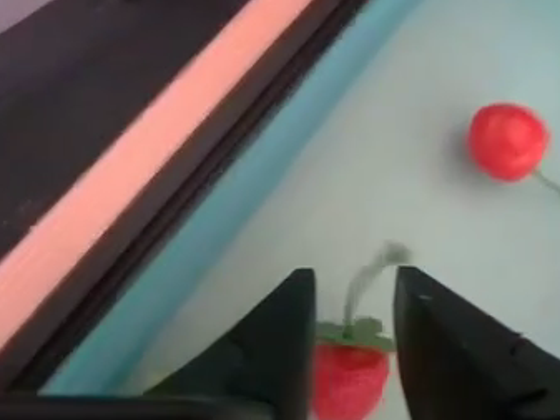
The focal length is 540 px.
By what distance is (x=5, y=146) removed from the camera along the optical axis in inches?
18.52

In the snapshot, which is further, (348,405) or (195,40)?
(195,40)

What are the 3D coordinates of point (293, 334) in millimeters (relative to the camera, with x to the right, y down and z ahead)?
(2, 17, 75)

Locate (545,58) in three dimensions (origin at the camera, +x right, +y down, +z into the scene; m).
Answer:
(0.100, -0.057, 0.195)

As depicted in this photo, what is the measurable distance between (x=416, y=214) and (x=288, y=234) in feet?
0.140

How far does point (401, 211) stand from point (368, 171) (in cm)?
1.6

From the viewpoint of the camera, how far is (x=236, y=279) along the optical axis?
0.493 ft

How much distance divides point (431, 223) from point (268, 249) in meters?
0.054

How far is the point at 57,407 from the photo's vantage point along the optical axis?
0.037 meters

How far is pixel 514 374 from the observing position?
0.063 m

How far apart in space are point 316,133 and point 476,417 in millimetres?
112

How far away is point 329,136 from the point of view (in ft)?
0.547

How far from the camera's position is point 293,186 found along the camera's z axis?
16.1 centimetres

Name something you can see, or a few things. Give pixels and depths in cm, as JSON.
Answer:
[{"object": "red cherry", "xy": [507, 140], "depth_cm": 16.5}, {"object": "little red strawberry", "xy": [343, 380], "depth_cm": 14.1}]

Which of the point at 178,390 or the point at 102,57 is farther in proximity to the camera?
the point at 102,57

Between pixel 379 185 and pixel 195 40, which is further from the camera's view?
pixel 195 40

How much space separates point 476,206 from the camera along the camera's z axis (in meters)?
0.175

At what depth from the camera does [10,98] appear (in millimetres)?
480
